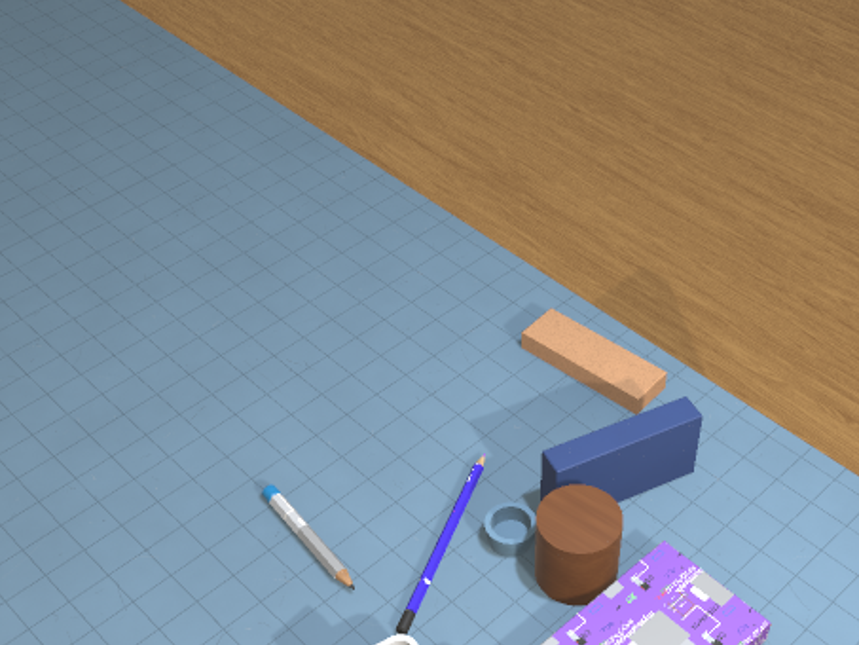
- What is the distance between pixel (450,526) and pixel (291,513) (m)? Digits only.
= 0.099
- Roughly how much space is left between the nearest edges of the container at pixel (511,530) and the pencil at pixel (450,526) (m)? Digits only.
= 0.019
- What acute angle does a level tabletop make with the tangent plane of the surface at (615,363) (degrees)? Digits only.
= 0
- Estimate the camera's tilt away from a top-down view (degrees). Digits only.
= 47
